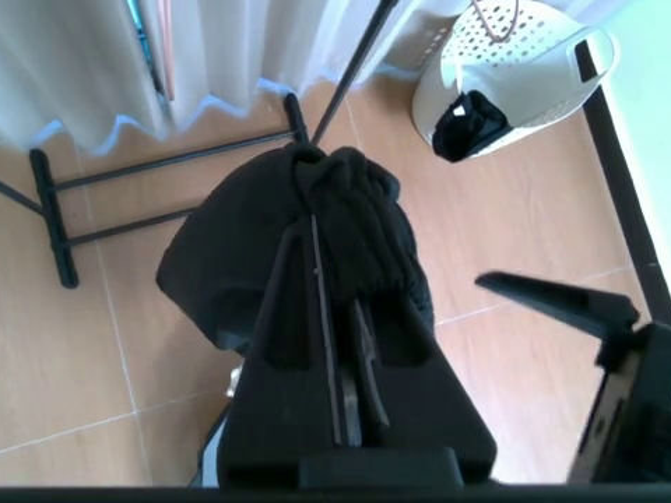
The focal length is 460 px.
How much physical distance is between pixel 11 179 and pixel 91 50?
20.20 inches

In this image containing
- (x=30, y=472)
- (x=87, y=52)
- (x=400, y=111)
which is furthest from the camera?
(x=400, y=111)

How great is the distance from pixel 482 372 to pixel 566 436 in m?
0.345

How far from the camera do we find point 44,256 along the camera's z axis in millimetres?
1203

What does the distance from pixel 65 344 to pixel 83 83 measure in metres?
0.692

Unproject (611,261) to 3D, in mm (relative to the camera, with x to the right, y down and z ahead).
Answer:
(926, 35, 1632)

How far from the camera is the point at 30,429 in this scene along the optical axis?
113.7 cm

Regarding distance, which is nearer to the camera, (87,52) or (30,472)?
(87,52)

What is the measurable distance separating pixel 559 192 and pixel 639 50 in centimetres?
46.1

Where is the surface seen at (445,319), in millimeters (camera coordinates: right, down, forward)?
(334, 210, 1459)

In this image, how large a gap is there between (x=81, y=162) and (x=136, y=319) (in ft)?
1.587

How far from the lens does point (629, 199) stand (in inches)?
63.19

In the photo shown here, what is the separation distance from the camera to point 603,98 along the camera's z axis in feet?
5.276

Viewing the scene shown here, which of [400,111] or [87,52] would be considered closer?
[87,52]

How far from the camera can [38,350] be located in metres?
1.168

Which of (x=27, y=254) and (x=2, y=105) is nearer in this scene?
(x=2, y=105)

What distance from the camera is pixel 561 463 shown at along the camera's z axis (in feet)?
4.862

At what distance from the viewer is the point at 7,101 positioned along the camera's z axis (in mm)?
1003

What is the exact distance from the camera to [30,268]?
1.189 metres

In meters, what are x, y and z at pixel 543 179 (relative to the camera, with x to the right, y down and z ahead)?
(0.693, -0.245, 1.612)

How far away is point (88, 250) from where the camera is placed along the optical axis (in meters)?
1.234

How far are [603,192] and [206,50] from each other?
54.73 inches

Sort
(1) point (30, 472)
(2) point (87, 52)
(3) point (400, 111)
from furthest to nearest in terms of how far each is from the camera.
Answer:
1. (3) point (400, 111)
2. (1) point (30, 472)
3. (2) point (87, 52)
